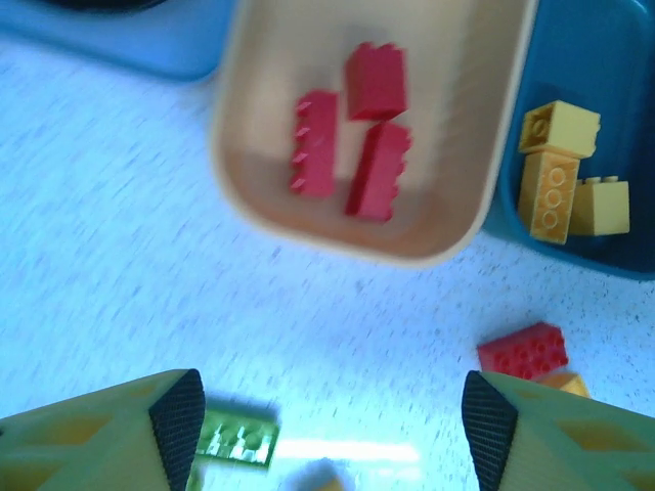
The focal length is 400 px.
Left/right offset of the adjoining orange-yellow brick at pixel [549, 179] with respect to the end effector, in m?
0.157 meters to the right
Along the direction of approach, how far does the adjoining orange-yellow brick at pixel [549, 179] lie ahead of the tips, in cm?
roughly 21.5 centimeters
